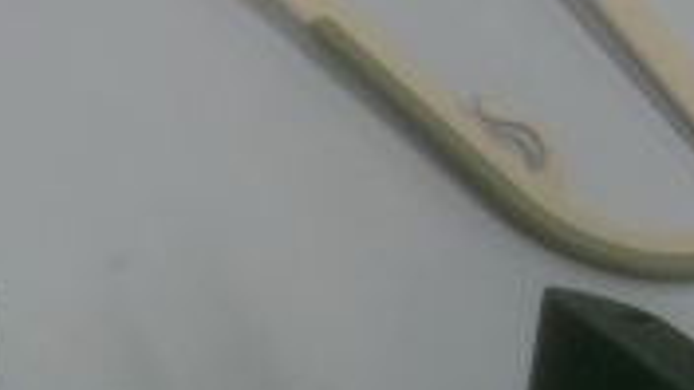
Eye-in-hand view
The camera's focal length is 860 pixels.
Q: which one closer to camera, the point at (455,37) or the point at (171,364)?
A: The point at (171,364).
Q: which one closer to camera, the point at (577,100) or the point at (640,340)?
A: The point at (640,340).
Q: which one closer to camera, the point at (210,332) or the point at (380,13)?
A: The point at (210,332).
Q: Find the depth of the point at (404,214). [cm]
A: 21.7 cm.
